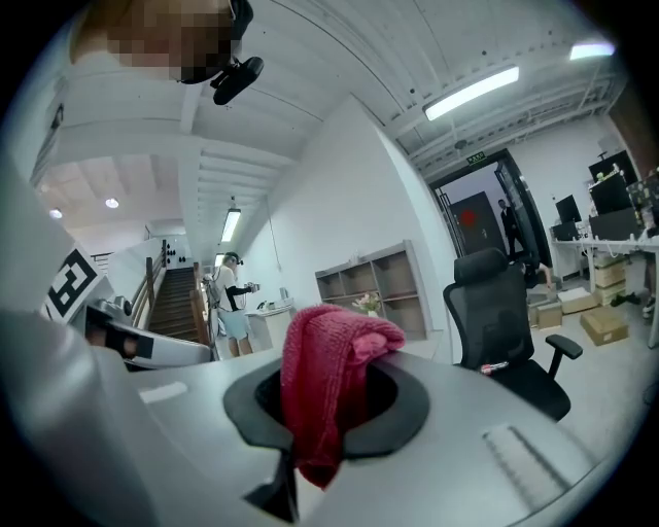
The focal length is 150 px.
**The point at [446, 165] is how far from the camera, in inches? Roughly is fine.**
92

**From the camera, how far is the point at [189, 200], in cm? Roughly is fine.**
170

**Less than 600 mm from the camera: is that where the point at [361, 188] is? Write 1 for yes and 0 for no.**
0

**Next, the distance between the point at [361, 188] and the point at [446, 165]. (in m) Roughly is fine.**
2.71

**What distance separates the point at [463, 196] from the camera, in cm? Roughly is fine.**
261

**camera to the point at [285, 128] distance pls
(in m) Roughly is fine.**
1.38

